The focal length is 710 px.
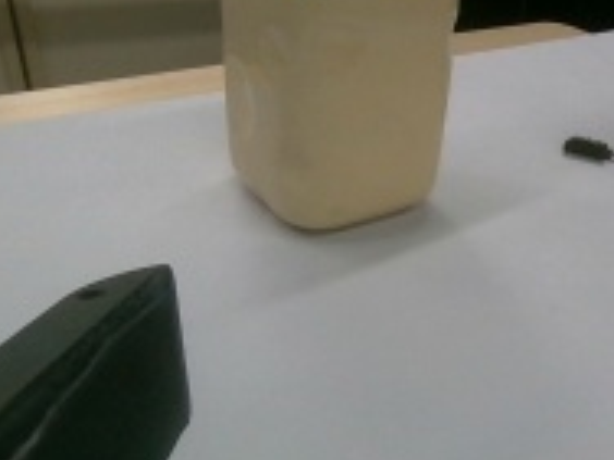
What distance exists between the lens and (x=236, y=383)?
24.3cm

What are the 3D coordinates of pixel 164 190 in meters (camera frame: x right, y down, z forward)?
(-0.066, -0.018, 0.356)

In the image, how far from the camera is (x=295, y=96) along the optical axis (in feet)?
0.926

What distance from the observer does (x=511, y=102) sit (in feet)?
1.535

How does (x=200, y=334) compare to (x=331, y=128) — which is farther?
(x=331, y=128)

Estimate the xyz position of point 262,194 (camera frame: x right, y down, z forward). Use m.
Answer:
(-0.018, -0.016, 0.327)

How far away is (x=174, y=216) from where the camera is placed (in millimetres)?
335

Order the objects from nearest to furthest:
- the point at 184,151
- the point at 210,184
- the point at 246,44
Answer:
the point at 246,44 → the point at 210,184 → the point at 184,151

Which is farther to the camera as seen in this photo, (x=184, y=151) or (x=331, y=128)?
(x=184, y=151)

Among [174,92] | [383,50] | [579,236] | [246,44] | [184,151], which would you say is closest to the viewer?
[383,50]

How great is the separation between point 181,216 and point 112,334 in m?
0.259

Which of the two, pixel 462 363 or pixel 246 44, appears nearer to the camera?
pixel 462 363

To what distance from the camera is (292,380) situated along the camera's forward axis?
0.245m

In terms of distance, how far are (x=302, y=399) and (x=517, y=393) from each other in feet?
0.242

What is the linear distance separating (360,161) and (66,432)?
242 mm

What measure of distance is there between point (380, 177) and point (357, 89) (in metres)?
0.046

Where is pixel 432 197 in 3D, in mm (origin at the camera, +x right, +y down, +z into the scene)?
(64, -17, 354)

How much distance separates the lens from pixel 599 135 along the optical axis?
0.427 meters

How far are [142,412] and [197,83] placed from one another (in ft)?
1.528

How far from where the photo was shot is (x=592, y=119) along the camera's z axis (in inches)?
17.76

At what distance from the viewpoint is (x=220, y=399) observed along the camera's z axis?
0.238 meters

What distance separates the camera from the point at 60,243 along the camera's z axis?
31.7cm

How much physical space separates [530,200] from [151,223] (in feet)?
0.603
